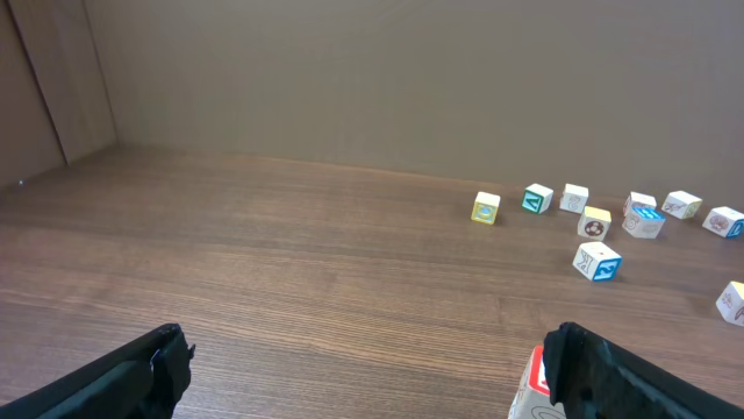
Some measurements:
To line the gripper up with the animal-marked cube located at 598,261, it needs to move 23.9 cm to the right.
Projected onto the approach axis, the distance from the fingertips to the animal-marked cube located at 598,261 comes to 26.3 cm.
